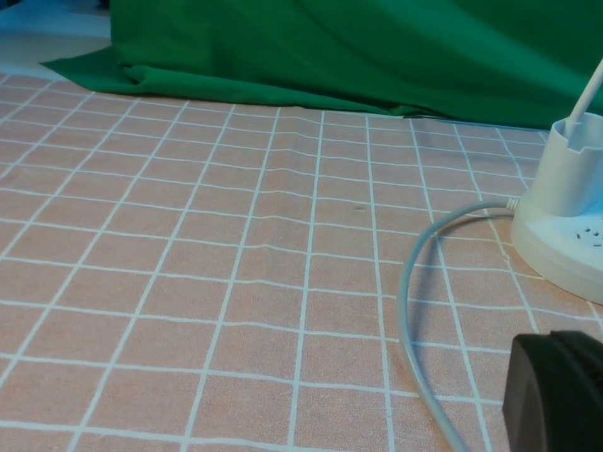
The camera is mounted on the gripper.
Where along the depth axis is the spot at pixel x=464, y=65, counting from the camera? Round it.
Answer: 24 in
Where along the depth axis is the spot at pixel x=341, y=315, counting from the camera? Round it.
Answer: 13 in
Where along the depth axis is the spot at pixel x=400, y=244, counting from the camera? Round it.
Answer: 16 in
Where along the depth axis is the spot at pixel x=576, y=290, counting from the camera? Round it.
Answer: 15 in
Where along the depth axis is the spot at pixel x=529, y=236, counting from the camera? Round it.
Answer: 16 in
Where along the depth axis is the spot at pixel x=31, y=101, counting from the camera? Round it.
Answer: 23 in
